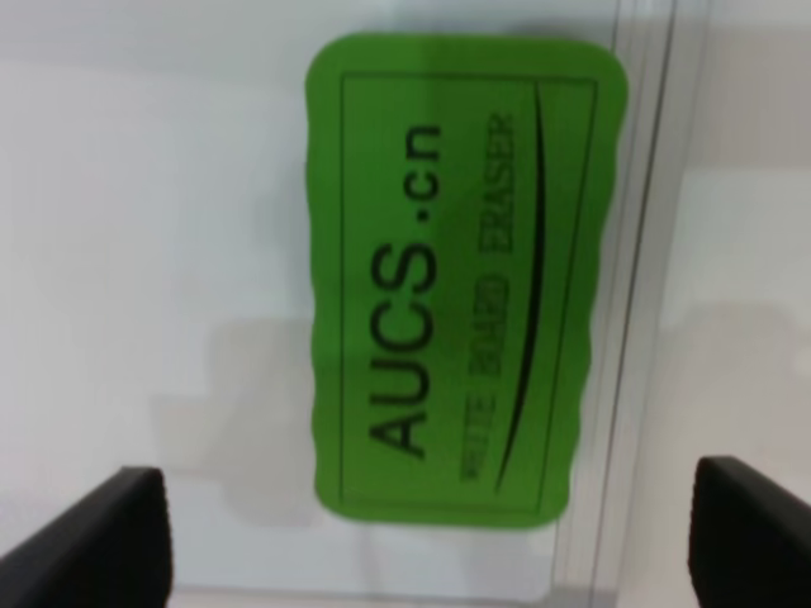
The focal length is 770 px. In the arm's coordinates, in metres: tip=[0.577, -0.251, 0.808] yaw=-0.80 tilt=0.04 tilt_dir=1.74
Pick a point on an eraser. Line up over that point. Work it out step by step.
Eraser: at (463, 280)
Spot straight below the gripper: (419, 342)
Error right in the image ≈ 0.010 m
Error up in the image ≈ 0.014 m
Image right, in the arm's axes = (cos(yaw), sin(yaw)) = (cos(-0.80), sin(-0.80)) = (0.697, -0.717)
Image up, in the arm's axes = (-sin(yaw), cos(yaw)) = (0.717, 0.697)
Move = error right × image right + error up × image up = 0.010 × (0.697, -0.717) + 0.014 × (0.717, 0.697) = (0.017, 0.003) m
New position = tip + move = (0.577, -0.251) + (0.017, 0.003) = (0.594, -0.248) m
Distance to move = √(0.017² + 0.003²) = 0.017 m
Lined up to begin with (within 0.02 m)? 0.017 < 0.02, so yes
